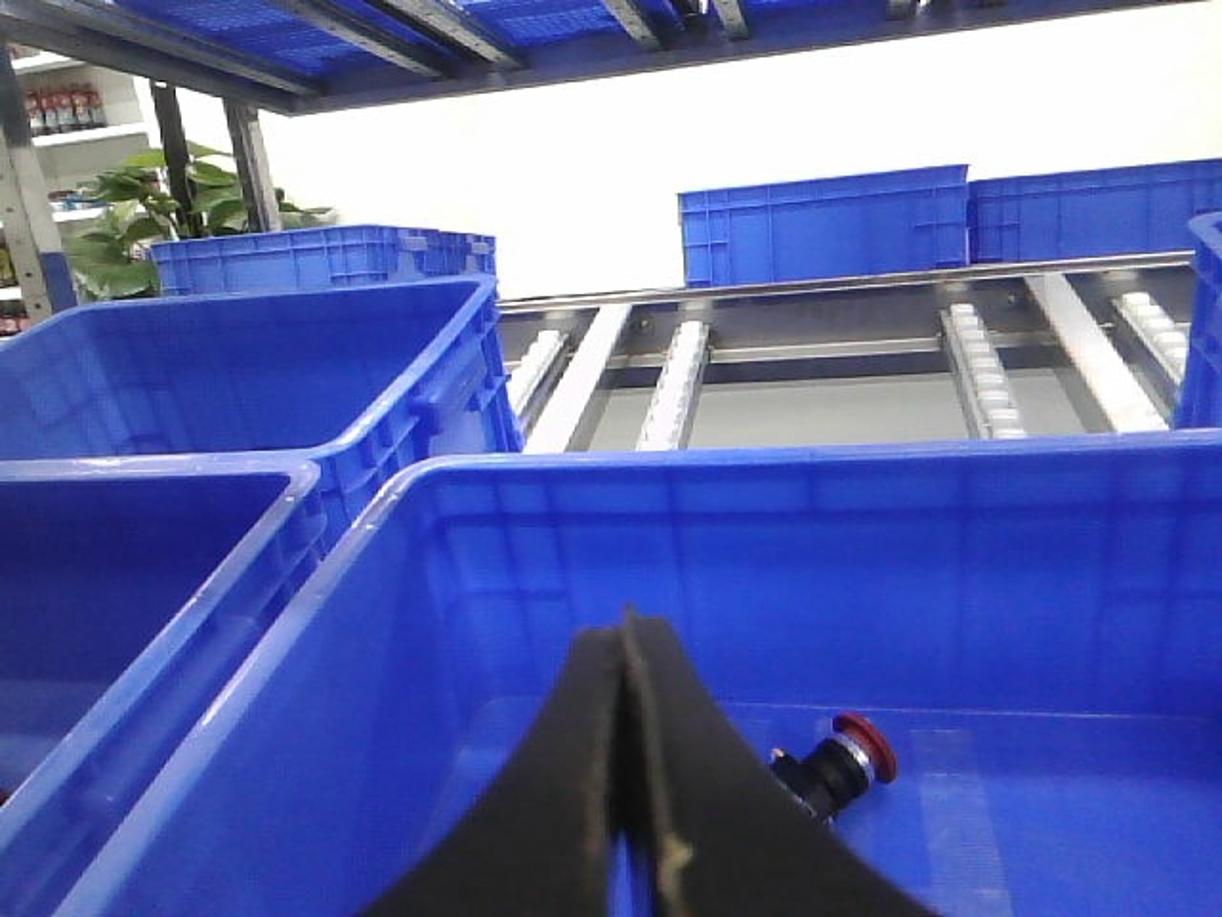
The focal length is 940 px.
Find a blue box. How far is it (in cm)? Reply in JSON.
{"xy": [888, 220], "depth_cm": 141.9}
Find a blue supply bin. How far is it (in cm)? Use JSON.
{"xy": [1007, 600], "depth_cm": 46.8}
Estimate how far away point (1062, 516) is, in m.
0.442
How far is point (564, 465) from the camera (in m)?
0.479
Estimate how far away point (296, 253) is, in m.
1.633
